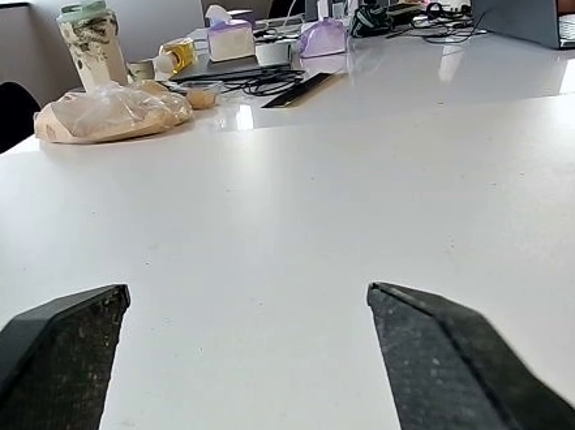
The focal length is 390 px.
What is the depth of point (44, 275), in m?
0.277
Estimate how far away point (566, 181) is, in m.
0.297
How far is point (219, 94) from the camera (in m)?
0.699
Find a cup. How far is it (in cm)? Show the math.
Pixel: (91, 41)
Opposite edges: (70, 51), (118, 39)
Apparent span = √((118 - 70)² + (51 - 39)²) = 49 px
Real span ≈ 7.4 cm
Distance from the camera = focal length × real span / apparent span = 390 × 7.4 / 49 = 58.9 cm
